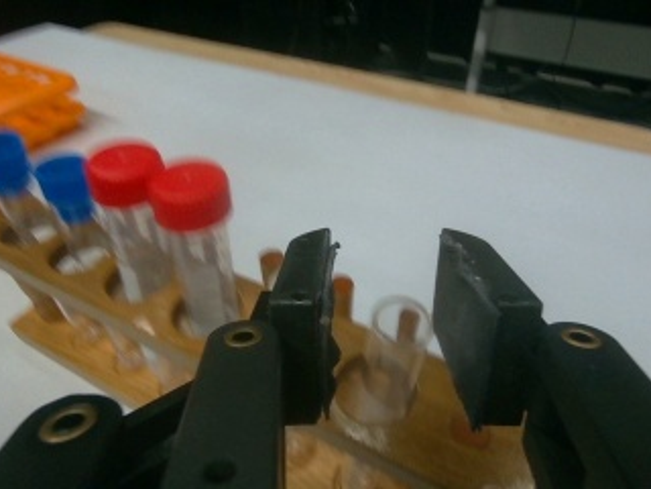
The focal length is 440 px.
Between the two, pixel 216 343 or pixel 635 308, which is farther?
pixel 635 308

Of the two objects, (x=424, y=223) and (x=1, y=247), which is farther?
(x=424, y=223)

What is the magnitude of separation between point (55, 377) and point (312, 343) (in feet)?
0.679

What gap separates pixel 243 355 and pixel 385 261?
0.720 ft

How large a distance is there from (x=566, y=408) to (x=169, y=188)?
0.098 meters

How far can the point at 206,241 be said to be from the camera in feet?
0.392

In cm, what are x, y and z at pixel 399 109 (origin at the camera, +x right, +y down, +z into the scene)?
(7.4, -13.4, 43.5)

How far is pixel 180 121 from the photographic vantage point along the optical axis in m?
0.424

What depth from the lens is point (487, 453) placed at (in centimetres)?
10.8

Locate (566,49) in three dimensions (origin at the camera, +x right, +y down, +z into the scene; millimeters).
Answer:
(834, -672, 1488)

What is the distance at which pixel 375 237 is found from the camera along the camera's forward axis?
29.7 cm

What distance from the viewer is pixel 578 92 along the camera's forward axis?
187.4 centimetres

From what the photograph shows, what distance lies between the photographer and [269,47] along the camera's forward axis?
1629mm

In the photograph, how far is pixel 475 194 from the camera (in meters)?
0.328

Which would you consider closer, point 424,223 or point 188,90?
point 424,223

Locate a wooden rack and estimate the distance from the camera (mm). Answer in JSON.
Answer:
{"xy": [420, 437], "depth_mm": 112}

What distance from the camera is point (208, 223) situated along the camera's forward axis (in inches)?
4.57

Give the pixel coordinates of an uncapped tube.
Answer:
(389, 357)

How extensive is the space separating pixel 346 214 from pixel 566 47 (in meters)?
1.575
